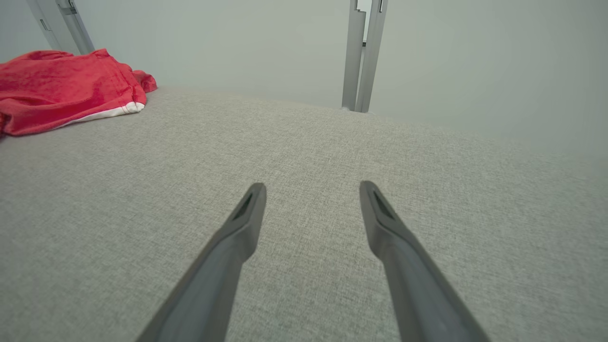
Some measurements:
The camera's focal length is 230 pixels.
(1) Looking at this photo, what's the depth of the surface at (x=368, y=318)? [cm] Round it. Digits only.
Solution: 12
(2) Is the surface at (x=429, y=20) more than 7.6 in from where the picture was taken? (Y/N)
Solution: Y
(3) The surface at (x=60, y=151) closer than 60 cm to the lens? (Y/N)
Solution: Y
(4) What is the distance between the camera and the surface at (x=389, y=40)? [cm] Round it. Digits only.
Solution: 52
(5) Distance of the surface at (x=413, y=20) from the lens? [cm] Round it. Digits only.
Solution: 48
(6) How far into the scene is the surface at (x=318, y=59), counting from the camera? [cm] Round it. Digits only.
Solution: 60
